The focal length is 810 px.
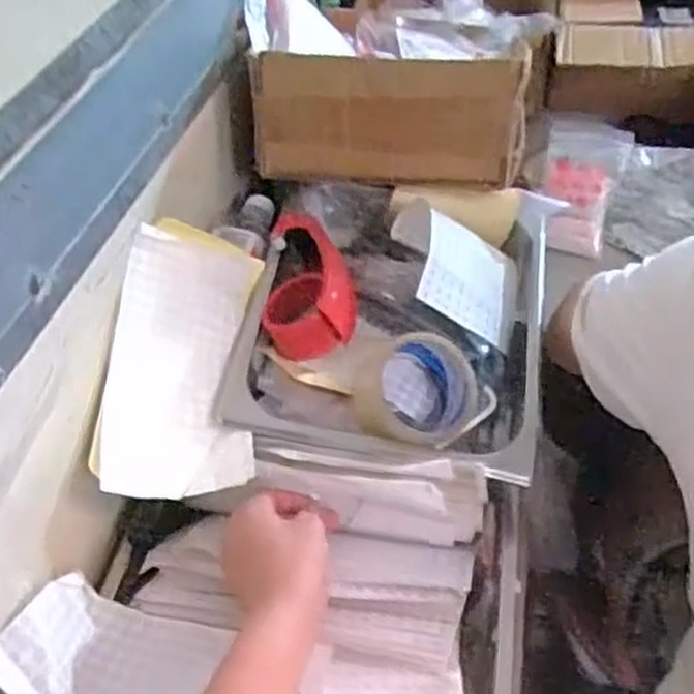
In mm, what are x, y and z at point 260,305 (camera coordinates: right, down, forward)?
(-79, -37, 731)

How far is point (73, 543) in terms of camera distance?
60.3 centimetres

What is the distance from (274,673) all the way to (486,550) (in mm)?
253

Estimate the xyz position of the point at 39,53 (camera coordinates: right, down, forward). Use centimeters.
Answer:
(-19.3, -18.4, 50.8)

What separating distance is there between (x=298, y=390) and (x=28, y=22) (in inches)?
13.54

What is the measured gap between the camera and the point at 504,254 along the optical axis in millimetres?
802

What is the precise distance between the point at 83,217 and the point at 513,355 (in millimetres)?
389

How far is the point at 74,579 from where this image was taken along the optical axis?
0.583 m

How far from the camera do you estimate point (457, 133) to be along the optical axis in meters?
0.779

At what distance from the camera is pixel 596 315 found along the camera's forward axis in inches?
26.32

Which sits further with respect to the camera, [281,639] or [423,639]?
[423,639]

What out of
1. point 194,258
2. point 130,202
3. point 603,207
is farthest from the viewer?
point 603,207

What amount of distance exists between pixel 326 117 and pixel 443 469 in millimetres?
367

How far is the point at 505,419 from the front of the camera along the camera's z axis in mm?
700

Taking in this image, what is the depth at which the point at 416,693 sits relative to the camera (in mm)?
544

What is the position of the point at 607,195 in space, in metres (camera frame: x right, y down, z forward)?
(0.301, -0.174, 0.940)

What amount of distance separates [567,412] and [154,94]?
51.0 cm

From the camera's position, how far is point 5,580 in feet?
1.707

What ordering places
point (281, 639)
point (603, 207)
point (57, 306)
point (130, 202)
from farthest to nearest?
point (603, 207)
point (130, 202)
point (57, 306)
point (281, 639)

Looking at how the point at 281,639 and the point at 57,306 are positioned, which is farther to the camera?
the point at 57,306

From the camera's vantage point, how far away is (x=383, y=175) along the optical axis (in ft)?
2.633

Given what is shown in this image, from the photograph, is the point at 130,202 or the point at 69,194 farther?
the point at 130,202

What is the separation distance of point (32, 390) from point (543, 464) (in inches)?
21.35
